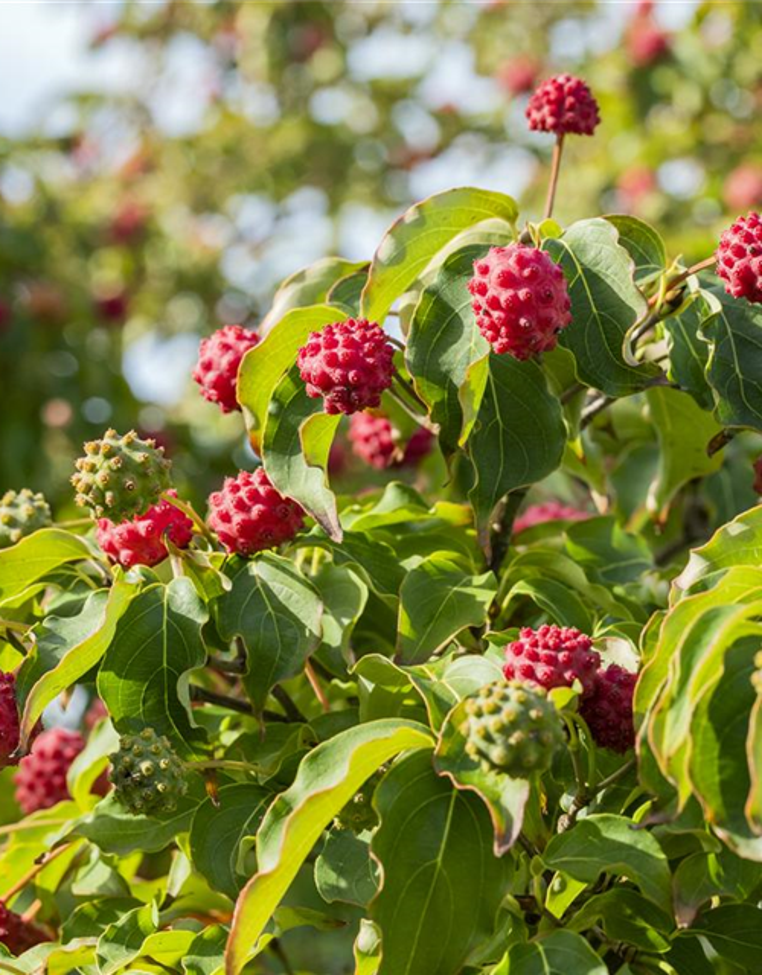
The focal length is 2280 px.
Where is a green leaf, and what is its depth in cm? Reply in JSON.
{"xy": [447, 346], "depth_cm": 48.1}
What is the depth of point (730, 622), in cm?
40.0
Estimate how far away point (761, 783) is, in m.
0.390
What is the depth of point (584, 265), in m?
0.488
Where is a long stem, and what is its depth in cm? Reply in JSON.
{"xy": [553, 177], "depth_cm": 53.9}
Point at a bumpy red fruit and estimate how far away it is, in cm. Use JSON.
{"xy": [520, 300], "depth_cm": 45.8}
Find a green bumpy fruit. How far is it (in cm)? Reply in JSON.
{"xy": [512, 728], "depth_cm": 40.9}
